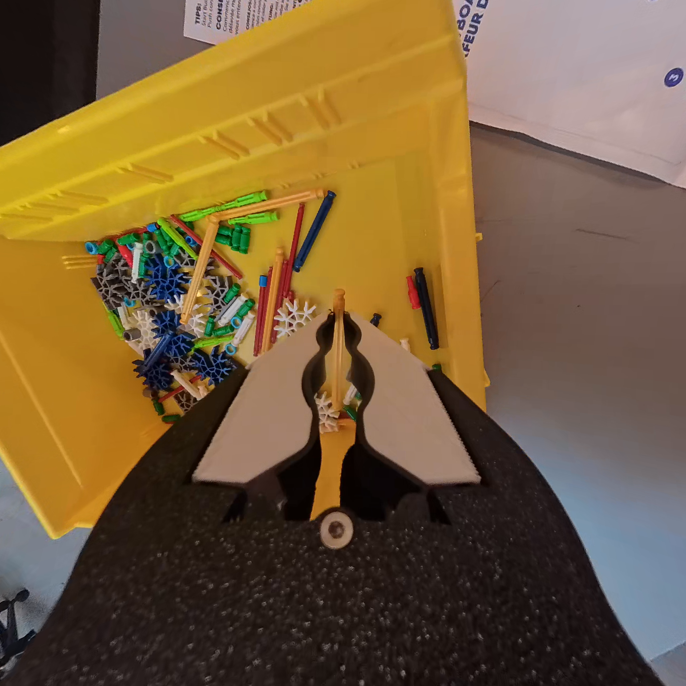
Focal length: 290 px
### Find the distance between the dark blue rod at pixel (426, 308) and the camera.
approx. 7.4 in

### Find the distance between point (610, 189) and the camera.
approx. 6.1 in

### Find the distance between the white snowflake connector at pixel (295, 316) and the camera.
approx. 8.3 in

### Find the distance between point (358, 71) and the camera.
approx. 4.0 in

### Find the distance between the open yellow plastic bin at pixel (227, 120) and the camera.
approx. 4.6 in

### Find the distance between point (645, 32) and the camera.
approx. 5.3 in

